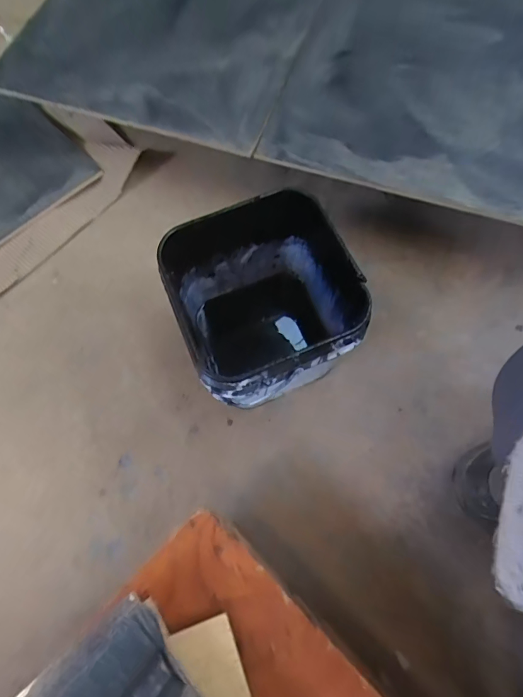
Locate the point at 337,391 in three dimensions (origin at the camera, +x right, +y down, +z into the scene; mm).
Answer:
(111, 62, 623)

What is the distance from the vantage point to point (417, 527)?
1.848 ft

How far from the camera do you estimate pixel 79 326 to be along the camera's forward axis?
0.67 m

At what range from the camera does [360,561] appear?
22.03 inches

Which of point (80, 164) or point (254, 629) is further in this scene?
point (80, 164)

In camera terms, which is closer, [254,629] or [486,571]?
[254,629]

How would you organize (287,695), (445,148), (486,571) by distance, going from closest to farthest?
(287,695), (486,571), (445,148)

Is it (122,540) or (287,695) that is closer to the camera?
(287,695)

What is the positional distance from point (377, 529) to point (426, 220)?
477 mm

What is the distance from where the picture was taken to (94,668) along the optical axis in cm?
38.3

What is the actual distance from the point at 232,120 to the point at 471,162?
1.165ft

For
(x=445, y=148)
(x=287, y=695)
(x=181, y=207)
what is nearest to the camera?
(x=287, y=695)

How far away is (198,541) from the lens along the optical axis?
464 mm

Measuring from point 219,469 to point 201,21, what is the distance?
72.3 centimetres

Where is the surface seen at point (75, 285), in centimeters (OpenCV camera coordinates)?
(-30.6, -10.3, 70.3)

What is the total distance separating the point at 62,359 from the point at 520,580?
64.7 cm

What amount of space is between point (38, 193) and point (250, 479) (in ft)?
2.00

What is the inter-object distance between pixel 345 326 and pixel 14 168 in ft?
2.07

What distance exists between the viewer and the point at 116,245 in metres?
0.73

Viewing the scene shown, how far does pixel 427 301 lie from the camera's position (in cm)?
67.5

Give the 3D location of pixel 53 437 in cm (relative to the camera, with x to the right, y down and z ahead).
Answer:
(-30.1, 12.9, 61.7)

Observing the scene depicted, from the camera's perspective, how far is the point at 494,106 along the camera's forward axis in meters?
0.67

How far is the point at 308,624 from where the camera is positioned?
440 mm
